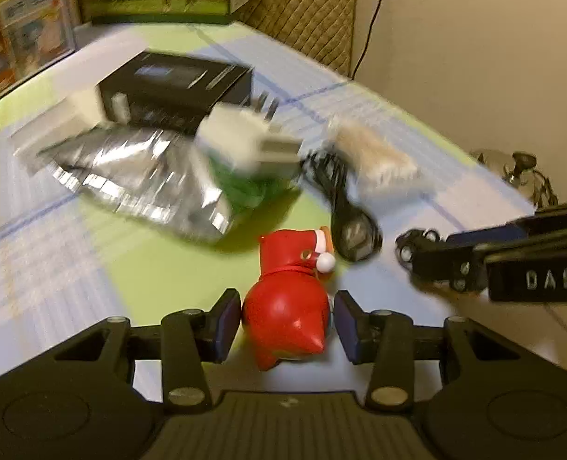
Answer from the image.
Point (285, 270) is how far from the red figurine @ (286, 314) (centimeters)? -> Close to 3 centimeters.
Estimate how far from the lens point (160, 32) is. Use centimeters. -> 44 centimeters.
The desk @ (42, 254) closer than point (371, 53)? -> yes
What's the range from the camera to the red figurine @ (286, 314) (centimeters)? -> That's 13 centimeters.
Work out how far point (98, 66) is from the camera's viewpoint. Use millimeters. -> About 372 millimeters from the camera.
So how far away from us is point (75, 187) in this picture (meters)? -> Point (75, 187) sits about 0.24 meters away.
